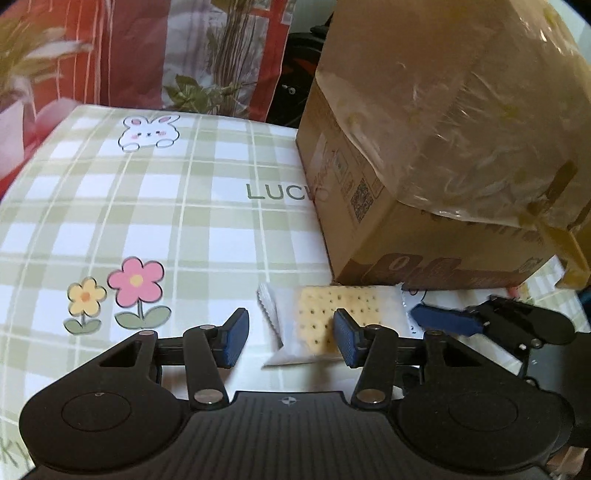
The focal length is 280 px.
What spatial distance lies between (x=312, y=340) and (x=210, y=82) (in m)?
0.567

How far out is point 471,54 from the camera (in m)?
0.071

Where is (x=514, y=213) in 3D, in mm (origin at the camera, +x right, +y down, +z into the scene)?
(155, -25, 142)

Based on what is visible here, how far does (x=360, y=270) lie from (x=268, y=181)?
0.128m

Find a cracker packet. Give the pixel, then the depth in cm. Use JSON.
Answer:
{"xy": [317, 317], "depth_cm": 16.9}

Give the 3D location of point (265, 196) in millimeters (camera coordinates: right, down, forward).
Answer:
(-21, -48, 246)

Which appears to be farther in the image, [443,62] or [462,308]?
[462,308]

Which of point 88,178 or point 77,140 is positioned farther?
point 77,140

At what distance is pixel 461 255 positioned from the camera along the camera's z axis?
0.183 meters

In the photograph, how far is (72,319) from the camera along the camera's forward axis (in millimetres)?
137

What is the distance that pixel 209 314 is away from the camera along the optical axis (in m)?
0.171

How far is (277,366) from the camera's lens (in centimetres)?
16.2

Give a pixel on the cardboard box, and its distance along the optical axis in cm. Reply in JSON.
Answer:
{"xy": [425, 229], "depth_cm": 15.1}

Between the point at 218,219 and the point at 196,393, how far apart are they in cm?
17.1

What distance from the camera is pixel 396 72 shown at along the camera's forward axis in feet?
0.391

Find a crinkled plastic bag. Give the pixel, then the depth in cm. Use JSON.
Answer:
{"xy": [462, 111], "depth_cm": 8.9}

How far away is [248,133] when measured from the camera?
30.2 cm

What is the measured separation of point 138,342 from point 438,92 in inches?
6.21

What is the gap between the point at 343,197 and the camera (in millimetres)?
191
